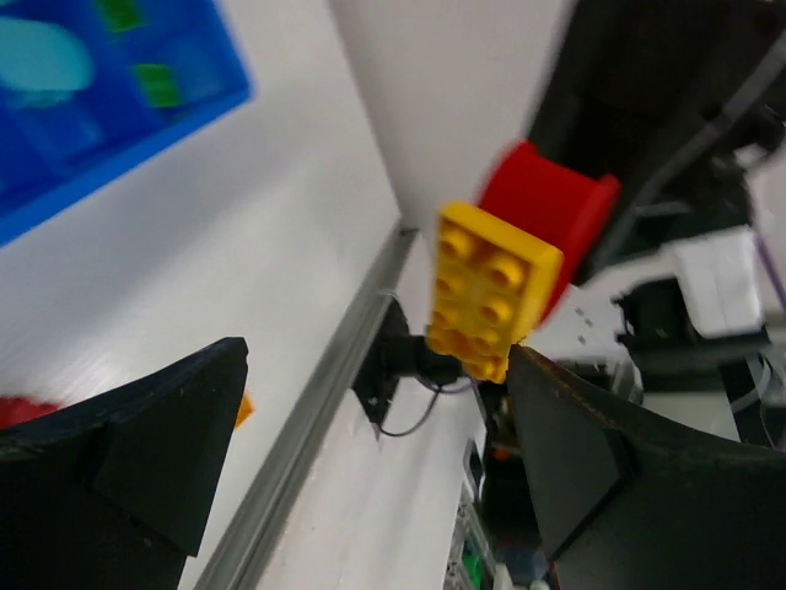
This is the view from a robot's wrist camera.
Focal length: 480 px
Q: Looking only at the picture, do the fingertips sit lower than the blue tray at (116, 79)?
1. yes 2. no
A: 1
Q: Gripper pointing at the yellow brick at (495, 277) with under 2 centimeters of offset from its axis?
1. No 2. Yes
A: 1
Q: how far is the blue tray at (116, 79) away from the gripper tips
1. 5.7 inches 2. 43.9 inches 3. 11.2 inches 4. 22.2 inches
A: 3
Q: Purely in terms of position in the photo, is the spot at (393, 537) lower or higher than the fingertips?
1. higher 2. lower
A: 2
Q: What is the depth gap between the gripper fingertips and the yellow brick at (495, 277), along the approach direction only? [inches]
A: 0.3 inches
